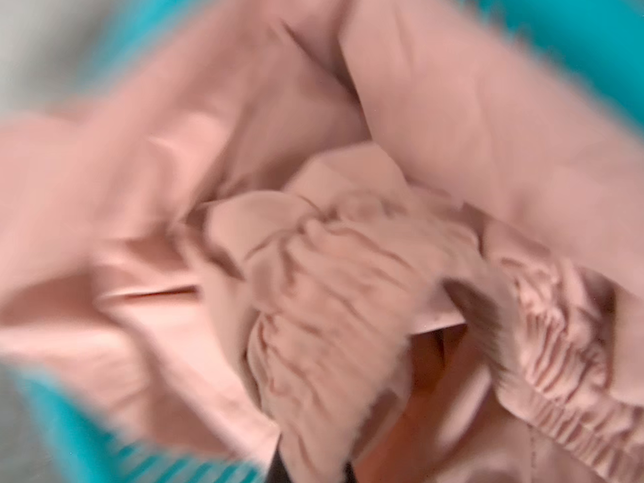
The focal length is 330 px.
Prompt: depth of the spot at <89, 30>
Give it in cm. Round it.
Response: 19

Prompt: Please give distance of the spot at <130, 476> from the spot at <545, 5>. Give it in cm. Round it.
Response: 24

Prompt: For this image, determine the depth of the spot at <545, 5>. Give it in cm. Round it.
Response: 10

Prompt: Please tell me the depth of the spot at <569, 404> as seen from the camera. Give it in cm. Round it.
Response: 12

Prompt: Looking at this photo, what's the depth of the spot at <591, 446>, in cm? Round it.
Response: 12

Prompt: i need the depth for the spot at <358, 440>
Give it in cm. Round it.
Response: 8

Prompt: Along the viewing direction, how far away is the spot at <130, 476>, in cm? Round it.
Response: 16

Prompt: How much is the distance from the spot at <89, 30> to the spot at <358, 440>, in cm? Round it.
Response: 24

